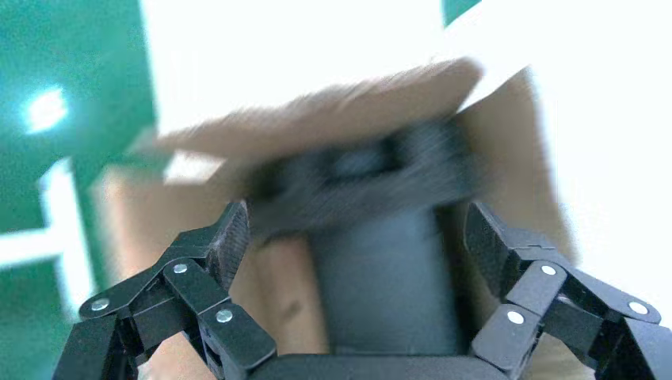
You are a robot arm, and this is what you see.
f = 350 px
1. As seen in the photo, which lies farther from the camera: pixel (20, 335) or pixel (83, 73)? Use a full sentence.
Comparing pixel (20, 335) with pixel (83, 73), the object at greater depth is pixel (20, 335).
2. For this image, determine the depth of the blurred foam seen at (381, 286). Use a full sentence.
Looking through the camera, the blurred foam seen at (381, 286) is about 0.440 metres away.
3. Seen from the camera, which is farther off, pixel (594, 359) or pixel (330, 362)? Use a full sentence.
Comparing how far pixel (594, 359) and pixel (330, 362) are from the camera, the farther is pixel (594, 359).
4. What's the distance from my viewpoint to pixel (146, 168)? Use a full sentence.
Pixel (146, 168) is at a depth of 0.405 metres.
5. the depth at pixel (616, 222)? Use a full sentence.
The camera sees pixel (616, 222) at a depth of 0.347 metres.
